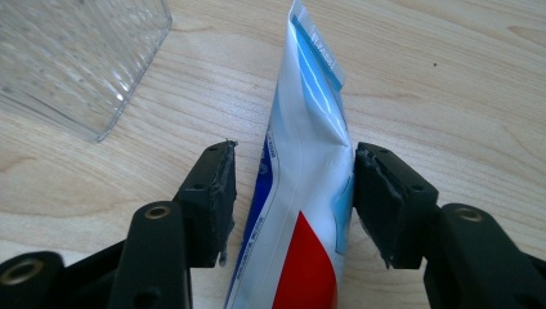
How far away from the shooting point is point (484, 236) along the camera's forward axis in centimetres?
6.0

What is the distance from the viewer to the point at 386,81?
0.474 feet

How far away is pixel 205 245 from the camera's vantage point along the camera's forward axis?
76 mm

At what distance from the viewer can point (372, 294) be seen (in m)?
0.12

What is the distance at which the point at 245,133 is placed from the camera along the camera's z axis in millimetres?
135

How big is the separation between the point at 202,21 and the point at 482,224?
152mm

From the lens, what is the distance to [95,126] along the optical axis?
4.90 inches

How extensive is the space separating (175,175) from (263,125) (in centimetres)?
4.7

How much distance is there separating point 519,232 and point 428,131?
59 millimetres

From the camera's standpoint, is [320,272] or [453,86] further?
[453,86]

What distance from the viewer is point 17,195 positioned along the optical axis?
12.4 cm

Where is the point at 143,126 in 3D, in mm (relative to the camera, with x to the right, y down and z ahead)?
(-62, -13, 134)

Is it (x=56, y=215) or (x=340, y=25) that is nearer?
(x=56, y=215)

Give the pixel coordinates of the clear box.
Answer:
(71,57)

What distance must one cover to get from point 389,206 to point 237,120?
83mm

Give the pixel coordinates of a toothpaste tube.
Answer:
(303, 211)

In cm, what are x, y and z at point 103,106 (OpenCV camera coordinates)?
(-7.5, -2.1, 12.3)

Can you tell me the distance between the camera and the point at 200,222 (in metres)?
0.07

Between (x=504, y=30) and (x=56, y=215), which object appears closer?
(x=56, y=215)
